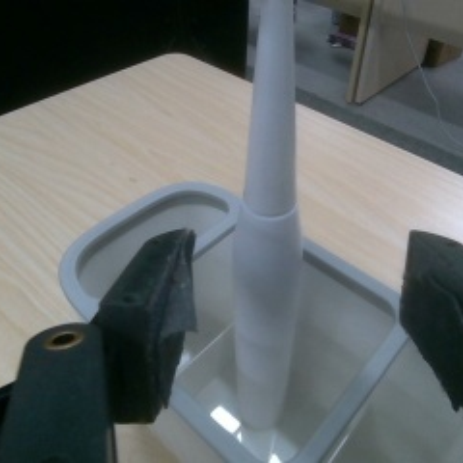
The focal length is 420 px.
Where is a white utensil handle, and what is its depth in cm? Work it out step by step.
Position in the image: (267, 280)
Opposite edges: (240, 215), (298, 215)
Span in pixels = 298 - 240 = 58 px
Actual span ≈ 1.7 cm
Depth = focal length × actual span / span in pixels = 420 × 1.7 / 58 = 12.3 cm
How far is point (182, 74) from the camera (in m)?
0.51
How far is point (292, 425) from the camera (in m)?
0.22
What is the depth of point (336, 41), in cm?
235.5
